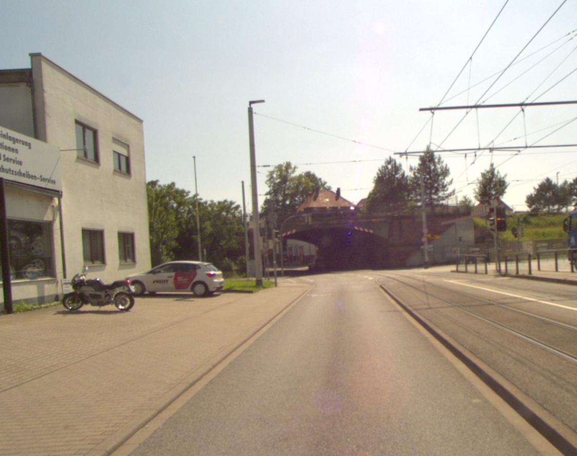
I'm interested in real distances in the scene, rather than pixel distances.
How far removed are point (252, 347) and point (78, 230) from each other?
12.6m

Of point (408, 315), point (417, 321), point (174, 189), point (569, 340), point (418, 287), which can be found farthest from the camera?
point (174, 189)

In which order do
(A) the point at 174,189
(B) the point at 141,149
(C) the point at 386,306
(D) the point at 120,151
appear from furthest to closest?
(A) the point at 174,189 → (B) the point at 141,149 → (D) the point at 120,151 → (C) the point at 386,306

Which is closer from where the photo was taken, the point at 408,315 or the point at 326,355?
the point at 326,355

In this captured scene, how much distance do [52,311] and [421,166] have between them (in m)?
49.2

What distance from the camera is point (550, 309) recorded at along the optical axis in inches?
387

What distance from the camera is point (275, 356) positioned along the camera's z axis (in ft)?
25.7

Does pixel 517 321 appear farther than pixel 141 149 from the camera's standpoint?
No

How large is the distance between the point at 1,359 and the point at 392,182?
53.4 meters

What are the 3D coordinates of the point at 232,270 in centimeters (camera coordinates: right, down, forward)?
(-494, 427, 4617)

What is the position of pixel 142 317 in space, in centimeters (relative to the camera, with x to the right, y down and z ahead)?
(-407, 264, 1404)

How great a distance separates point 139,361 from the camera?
811 cm

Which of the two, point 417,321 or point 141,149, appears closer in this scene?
point 417,321

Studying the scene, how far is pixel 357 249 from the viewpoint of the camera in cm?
5969

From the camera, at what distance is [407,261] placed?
166 ft

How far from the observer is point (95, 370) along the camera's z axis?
7.54m

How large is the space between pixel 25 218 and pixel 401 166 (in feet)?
163

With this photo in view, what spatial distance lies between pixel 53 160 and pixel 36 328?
7.16 metres

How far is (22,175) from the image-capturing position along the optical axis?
15764 mm

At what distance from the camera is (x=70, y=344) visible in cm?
1019

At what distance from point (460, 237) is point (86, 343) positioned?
4049cm

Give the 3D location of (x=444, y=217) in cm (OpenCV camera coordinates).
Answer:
(1794, -116, 5067)

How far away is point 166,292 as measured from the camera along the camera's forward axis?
64.2 ft
